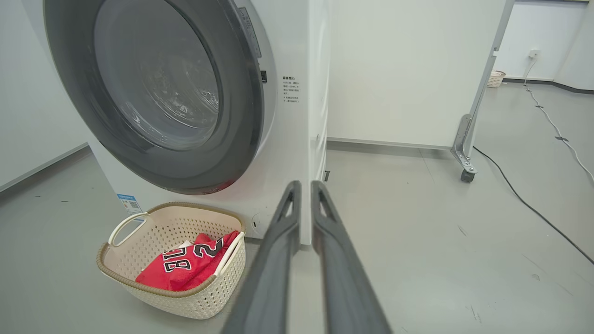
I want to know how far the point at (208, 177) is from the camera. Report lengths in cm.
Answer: 49.1 cm
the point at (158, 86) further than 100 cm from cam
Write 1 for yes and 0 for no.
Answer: 0
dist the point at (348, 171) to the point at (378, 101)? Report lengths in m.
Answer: 0.329 m
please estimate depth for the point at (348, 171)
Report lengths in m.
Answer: 1.019 m
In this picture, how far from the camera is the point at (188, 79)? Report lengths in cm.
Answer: 47.6 cm
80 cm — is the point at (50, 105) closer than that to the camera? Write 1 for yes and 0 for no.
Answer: 0
